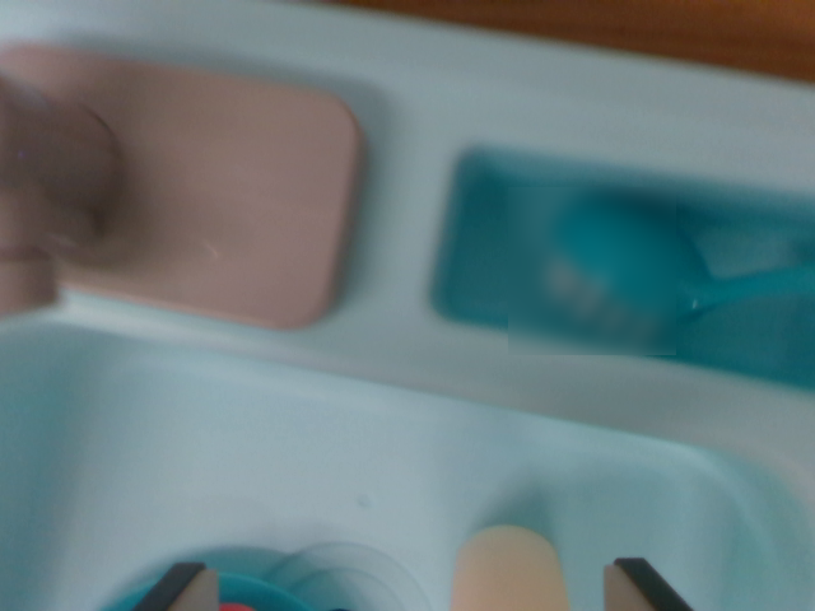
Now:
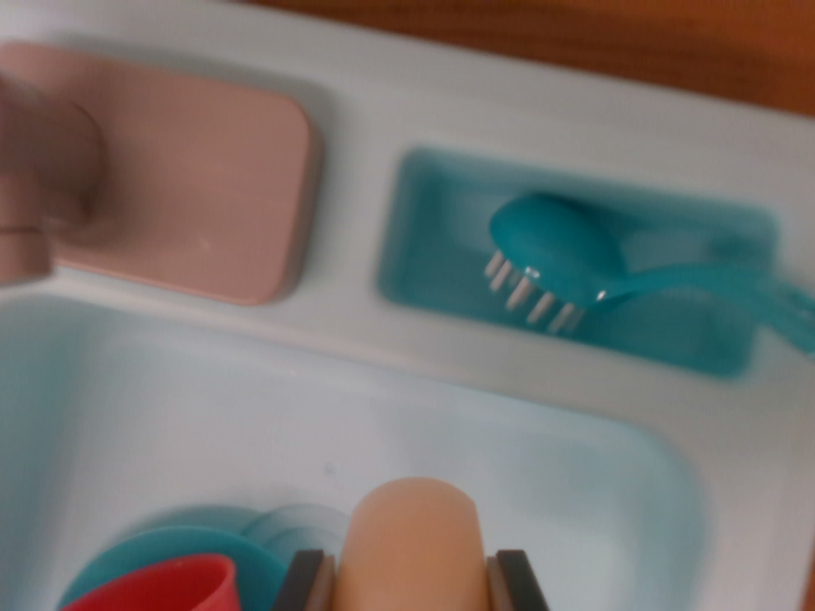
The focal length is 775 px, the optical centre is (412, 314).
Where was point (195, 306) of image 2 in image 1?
[224, 331]
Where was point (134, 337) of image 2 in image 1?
[145, 363]
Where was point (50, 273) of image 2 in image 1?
[56, 300]
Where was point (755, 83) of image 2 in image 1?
[813, 65]
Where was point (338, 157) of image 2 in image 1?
[382, 156]
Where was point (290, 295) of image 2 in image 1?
[332, 316]
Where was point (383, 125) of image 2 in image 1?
[433, 118]
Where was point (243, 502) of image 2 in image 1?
[272, 541]
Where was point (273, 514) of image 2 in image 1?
[305, 554]
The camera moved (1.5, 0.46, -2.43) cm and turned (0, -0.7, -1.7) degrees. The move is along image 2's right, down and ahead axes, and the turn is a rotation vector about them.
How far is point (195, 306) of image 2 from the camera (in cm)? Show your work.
Match in image 1: (224, 331)
Lens distortion: small
Without the rotation = (224, 331) rotated by (0, 0.7, 1.7) degrees = (234, 326)
Disparity in x = 234 - 195 = 39 px
Pixels from centre = 234 - 412 = -178 px
Depth = (focal length * move right - pixels from centre * move ahead) / disparity = (775 * 1.5 - (-178) * (-2.43)) / 39 = (1162.5 - 432.54) / 39 = 729.96 / 39 = 18.7 cm
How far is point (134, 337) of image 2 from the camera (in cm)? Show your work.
Match in image 1: (145, 363)
Lens distortion: small
Without the rotation = (145, 363) rotated by (0, 0.7, 1.7) degrees = (154, 355)
Disparity in x = 154 - 134 = 20 px
Pixels from centre = 154 - 412 = -258 px
Depth = (focal length * move right - pixels from centre * move ahead) / disparity = (775 * 1.5 - (-258) * (-2.43)) / 20 = (1162.5 - 626.94) / 20 = 535.56 / 20 = 26.8 cm
